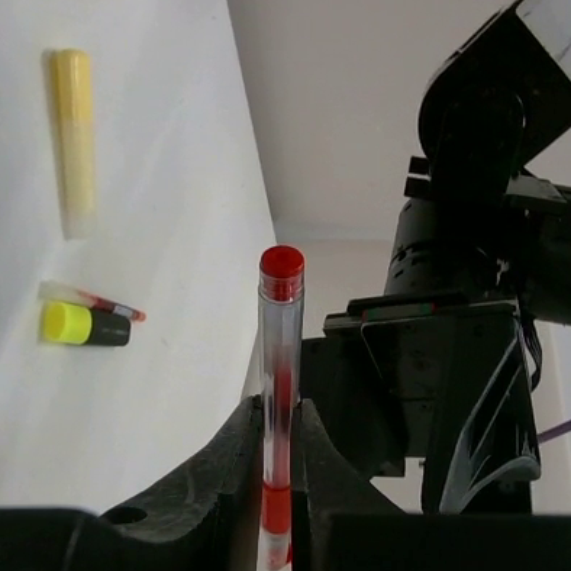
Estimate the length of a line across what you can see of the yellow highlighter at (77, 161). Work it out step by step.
Real size ≈ 12.0 cm
Edge pixels: (69, 49), (84, 237)
Size in pixels = √((84 - 69)² + (237 - 49)²) = 189 px
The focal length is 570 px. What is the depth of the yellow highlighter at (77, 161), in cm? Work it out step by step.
Depth = focal length × real size / size in pixels = 570 × 12.0 / 189 = 36.2 cm
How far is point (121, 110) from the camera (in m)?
0.438
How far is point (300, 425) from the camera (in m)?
0.120
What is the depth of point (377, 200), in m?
0.944
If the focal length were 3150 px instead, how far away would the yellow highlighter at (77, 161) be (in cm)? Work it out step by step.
Depth = focal length × real size / size in pixels = 3150 × 12.0 / 189 = 200.0 cm
